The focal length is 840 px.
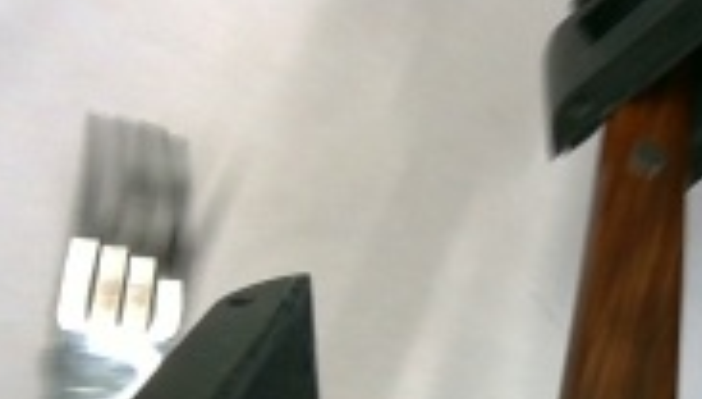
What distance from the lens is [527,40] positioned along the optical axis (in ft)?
0.68

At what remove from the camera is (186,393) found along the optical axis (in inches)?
3.07

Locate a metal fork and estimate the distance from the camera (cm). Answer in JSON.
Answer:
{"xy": [109, 316], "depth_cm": 18.5}

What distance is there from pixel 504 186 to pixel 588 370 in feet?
0.29

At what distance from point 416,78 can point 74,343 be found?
95mm

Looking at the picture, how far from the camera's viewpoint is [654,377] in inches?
4.23

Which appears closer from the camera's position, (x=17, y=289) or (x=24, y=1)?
(x=17, y=289)

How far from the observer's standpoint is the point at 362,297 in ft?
0.61

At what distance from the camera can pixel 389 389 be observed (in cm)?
18.0

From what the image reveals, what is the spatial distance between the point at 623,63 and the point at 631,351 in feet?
0.16

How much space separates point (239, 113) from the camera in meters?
0.20

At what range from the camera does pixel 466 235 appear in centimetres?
19.0

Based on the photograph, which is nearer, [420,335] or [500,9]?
[420,335]

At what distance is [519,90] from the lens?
20.2cm

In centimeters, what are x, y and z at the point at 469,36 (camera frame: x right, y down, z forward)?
(3.0, -4.0, 20.6)

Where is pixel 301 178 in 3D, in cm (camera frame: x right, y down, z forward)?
(-1.0, -0.4, 19.5)

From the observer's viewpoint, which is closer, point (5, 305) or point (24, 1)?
point (5, 305)

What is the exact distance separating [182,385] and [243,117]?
0.13 m
